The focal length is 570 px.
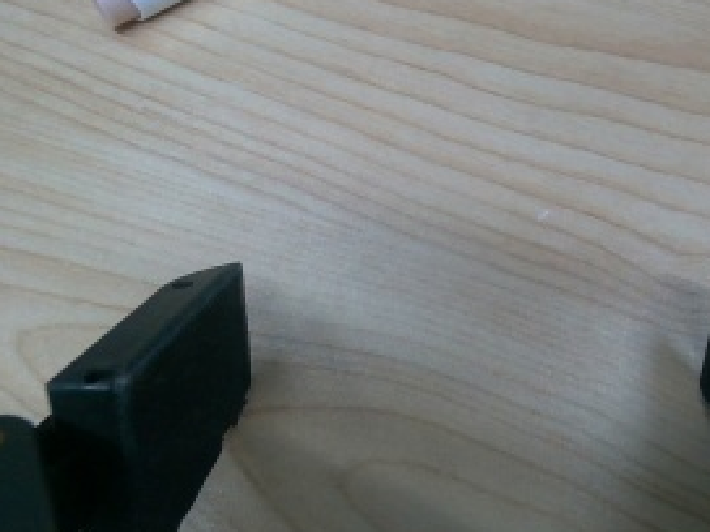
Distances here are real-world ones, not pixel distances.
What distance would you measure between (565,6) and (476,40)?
2.7cm

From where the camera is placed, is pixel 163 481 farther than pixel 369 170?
No

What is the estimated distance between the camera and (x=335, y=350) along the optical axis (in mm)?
105

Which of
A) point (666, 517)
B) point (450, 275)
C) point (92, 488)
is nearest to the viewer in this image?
point (92, 488)

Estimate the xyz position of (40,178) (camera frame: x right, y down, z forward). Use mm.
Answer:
(-67, -19, 131)

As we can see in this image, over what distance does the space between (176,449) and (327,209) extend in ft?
0.200

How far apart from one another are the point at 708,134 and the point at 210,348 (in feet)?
0.374

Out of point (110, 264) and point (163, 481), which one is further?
point (110, 264)

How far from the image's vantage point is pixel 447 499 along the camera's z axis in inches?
3.59

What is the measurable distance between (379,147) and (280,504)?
2.94 inches

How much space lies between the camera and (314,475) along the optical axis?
9.5 centimetres

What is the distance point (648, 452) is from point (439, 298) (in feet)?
0.149

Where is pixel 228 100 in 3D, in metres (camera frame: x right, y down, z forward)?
(-0.029, -0.039, 0.137)

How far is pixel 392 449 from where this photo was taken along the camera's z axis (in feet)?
0.314

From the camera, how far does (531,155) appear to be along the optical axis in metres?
0.121

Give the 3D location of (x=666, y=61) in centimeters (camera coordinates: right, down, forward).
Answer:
(7.6, -5.0, 13.0)

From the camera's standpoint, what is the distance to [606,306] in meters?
0.103

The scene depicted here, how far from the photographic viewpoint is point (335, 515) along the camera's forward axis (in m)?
0.092

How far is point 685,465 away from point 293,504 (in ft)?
0.216

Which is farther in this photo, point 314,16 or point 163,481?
point 314,16

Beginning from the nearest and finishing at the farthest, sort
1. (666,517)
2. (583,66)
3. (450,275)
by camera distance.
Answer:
(666,517), (450,275), (583,66)

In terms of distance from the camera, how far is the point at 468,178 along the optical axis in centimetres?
12.0

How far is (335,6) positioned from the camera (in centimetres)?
14.9
